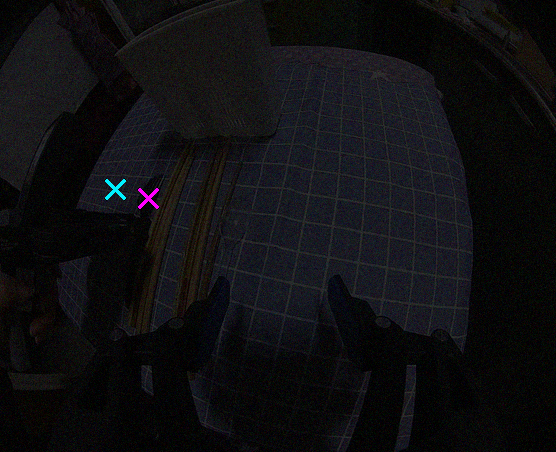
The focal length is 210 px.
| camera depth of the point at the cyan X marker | 0.26 m |
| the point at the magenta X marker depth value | 0.24 m |
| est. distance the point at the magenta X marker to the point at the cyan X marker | 0.09 m |
